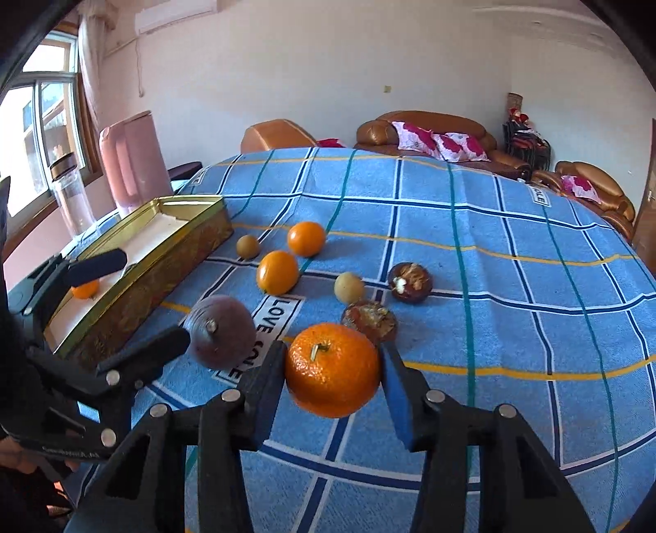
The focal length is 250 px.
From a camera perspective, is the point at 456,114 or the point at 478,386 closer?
the point at 478,386

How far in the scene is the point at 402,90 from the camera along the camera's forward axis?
7.128 feet

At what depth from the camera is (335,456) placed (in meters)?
0.116

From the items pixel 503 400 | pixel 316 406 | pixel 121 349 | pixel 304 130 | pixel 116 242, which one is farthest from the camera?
pixel 304 130

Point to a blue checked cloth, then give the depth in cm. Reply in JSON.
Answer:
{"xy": [492, 287], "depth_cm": 20.5}

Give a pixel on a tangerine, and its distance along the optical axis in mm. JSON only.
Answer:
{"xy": [331, 368], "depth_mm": 95}

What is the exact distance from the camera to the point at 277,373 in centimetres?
9.5

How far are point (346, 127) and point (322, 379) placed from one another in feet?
9.200

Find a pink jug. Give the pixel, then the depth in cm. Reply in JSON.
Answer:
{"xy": [130, 164], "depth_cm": 31.6}

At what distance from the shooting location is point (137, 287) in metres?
0.188

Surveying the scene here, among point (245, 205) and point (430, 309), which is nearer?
point (430, 309)

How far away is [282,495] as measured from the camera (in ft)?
0.320

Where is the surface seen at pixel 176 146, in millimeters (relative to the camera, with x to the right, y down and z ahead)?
(-1500, -1323, 1839)

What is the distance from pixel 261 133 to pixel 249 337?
1404 millimetres

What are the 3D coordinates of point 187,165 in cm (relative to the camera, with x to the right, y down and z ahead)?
(-125.0, -101.9, 177.0)

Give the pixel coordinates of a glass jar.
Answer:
[69, 197]

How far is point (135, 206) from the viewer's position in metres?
0.363

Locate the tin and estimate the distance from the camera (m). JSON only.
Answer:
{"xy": [184, 200], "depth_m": 0.328}

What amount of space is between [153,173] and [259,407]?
519 mm

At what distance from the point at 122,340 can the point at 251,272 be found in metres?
0.154

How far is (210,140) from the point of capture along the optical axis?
6.411 ft

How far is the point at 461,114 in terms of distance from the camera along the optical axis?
2.494m
